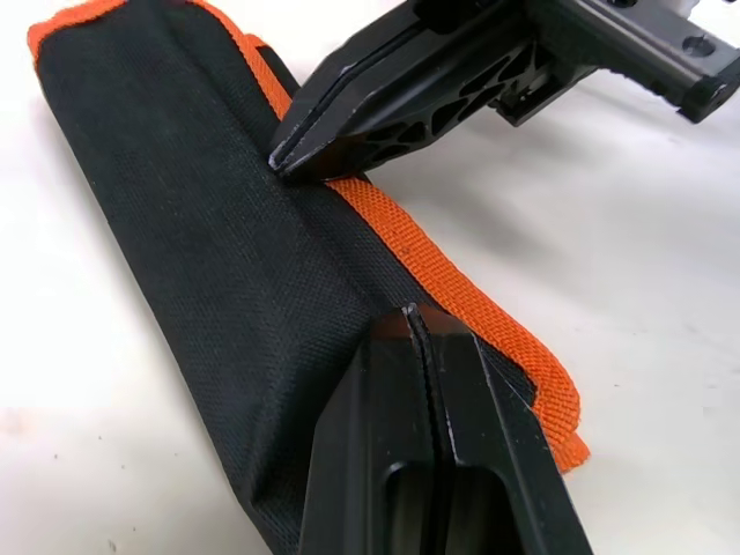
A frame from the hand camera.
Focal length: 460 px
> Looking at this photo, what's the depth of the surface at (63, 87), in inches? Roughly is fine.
5
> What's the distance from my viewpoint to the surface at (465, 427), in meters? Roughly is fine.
0.06
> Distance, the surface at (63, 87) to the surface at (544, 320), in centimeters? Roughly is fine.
15
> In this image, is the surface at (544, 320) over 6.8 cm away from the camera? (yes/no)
Yes
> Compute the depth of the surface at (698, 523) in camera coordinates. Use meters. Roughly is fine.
0.10
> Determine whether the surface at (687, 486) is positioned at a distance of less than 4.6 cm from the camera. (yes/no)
No
